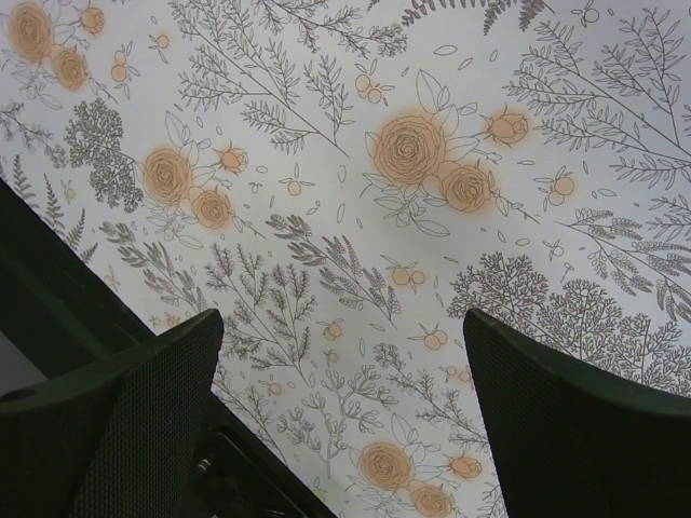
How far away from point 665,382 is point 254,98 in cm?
30.0

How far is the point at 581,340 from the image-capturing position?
248 mm

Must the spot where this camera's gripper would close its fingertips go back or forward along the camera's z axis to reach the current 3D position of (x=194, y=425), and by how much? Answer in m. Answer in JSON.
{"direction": "back", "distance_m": 0.026}

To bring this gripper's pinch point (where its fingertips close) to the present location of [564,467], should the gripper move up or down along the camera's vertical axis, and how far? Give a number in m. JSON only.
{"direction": "down", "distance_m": 0.020}

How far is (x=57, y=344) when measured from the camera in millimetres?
366

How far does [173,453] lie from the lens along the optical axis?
0.108 m

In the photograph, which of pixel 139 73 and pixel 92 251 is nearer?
pixel 139 73

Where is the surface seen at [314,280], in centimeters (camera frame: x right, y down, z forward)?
(-2.1, 1.1, 28.7)

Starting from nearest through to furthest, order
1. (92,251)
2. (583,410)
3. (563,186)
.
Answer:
(583,410)
(563,186)
(92,251)

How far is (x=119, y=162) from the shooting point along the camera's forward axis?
1.012 feet

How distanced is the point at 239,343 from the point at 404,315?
0.126 metres

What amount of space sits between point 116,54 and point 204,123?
0.269ft

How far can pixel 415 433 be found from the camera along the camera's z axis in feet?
0.958

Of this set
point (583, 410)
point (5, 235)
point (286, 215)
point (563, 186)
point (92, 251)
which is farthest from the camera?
point (5, 235)

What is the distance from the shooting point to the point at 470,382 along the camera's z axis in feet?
0.896

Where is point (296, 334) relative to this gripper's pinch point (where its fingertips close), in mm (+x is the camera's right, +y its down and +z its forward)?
(-34, 30, 151)

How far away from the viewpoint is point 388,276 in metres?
0.272

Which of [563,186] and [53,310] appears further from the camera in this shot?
[53,310]

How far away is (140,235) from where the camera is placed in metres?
0.318

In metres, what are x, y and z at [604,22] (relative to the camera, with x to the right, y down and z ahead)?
(0.131, -0.122, 0.212)

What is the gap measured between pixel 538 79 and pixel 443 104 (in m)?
0.051

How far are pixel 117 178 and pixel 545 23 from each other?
0.971 feet

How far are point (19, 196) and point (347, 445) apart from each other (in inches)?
12.89

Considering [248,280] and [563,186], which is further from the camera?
[248,280]

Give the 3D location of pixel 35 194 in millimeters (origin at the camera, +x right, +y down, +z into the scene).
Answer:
(-250, -55, 337)

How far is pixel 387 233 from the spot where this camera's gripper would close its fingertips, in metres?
0.126

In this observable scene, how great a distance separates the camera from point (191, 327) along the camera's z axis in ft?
0.401
